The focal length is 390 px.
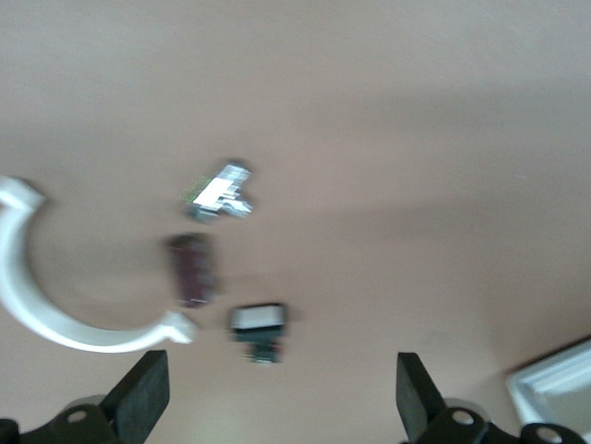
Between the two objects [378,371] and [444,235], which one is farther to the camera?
[378,371]

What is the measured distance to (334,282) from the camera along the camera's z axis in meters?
0.372

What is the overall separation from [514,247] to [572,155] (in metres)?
0.096

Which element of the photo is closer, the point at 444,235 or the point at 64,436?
the point at 64,436

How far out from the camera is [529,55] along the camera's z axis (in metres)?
0.306

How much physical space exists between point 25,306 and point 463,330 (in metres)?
0.421

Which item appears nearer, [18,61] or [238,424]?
[18,61]

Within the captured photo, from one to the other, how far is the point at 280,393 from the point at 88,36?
1.222ft

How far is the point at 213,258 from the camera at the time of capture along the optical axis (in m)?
0.356

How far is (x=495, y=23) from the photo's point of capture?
297mm

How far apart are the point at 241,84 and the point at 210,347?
0.253 m

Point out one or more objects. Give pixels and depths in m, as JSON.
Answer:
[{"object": "small black-and-white block", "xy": [258, 328], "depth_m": 0.351}, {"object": "white curved clamp", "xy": [43, 303], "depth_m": 0.362}]

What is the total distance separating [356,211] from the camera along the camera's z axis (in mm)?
347

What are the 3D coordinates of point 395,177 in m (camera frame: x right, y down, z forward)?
(0.087, -0.039, 0.338)

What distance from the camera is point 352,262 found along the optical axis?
36.5 centimetres

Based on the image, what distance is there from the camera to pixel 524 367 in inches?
16.74

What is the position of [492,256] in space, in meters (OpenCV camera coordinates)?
(0.192, 0.033, 0.371)

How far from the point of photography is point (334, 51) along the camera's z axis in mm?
299
